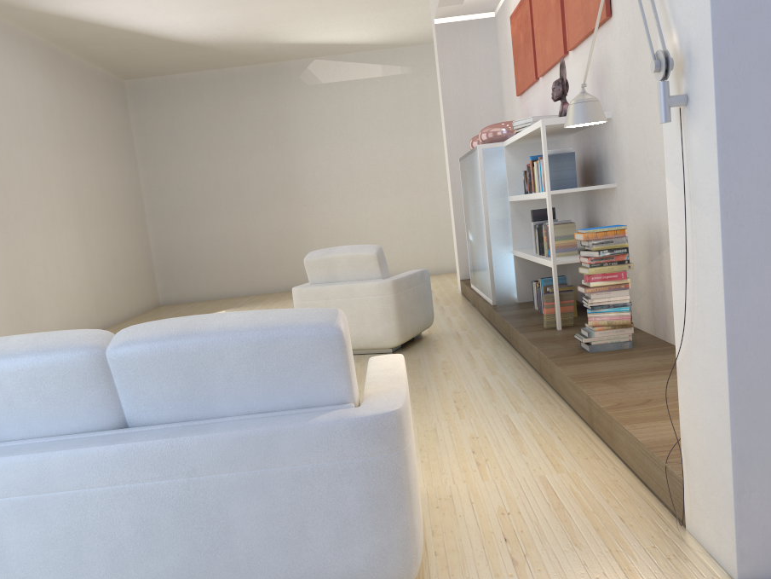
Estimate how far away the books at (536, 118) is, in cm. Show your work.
Edges: (513, 125), (557, 115)
True size ≈ 36.1 cm
Apparent size = sqrt((557 - 513)^2 + (125 - 115)^2) = 45 px
Focal length ≈ 760 px
Distance from the camera = focal length * true size / apparent size = 760 * 36.1 / 45 = 609.7 cm
